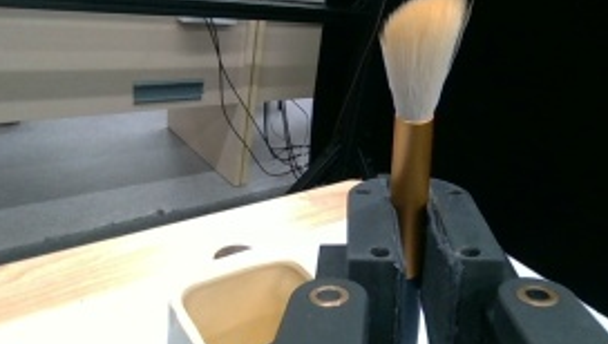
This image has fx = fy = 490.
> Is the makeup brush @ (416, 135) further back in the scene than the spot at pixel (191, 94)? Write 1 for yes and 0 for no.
0
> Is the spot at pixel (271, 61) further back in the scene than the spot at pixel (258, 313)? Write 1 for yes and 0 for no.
1
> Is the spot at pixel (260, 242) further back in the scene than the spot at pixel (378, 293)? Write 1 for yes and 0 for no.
1
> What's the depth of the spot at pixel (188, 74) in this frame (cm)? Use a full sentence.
The z-distance from the camera to the spot at pixel (188, 74) is 154.1 centimeters.
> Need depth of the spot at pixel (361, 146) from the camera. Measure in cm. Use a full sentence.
The camera sees the spot at pixel (361, 146) at a depth of 159.2 centimeters.
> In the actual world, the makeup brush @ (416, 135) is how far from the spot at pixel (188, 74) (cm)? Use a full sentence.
The vector from the makeup brush @ (416, 135) to the spot at pixel (188, 74) has a length of 152.3 centimeters.
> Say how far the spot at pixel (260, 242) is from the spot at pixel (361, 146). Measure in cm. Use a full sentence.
The estimated distance from the spot at pixel (361, 146) to the spot at pixel (260, 242) is 111.7 centimeters.
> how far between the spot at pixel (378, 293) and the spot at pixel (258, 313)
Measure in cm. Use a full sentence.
The vector from the spot at pixel (378, 293) to the spot at pixel (258, 313) has a length of 22.9 centimeters.
